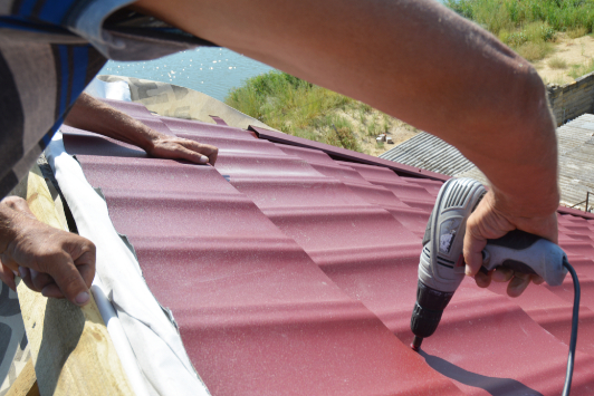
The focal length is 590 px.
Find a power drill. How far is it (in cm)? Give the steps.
Location: (451, 253)
Opposite edges: (420, 278), (536, 235)
Size in pixels = sqrt((536 - 420)^2 + (278 - 235)^2) = 124 px
Actual size ≈ 17.0 cm
Depth = focal length * actual size / size in pixels = 590 * 17.0 / 124 = 80.9 cm
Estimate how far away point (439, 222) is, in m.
0.827
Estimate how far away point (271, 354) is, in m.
0.740
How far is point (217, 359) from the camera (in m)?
0.719
